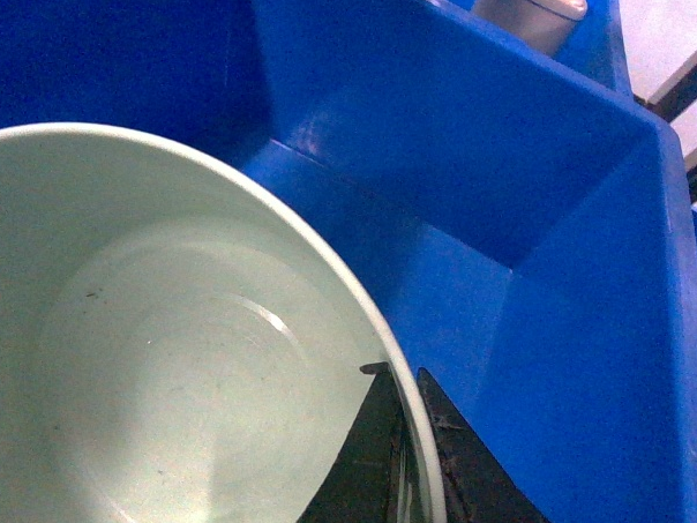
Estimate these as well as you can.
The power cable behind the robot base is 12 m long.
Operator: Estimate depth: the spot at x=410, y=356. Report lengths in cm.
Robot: It's 34 centimetres away.
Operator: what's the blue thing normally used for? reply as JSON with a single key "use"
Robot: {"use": "holding or storing items"}
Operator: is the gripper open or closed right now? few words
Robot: Closed on a rim
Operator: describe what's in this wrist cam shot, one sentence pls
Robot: Black gripper fingers are at the rim of a round off-white bowl or cup, with a blue rectangular bin behind and below it.
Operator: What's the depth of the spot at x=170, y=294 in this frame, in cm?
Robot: It's roughly 11 centimetres from the lens.
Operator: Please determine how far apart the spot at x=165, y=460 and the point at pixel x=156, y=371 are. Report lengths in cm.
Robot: Looks like 2 centimetres.
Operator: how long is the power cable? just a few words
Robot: 12 m
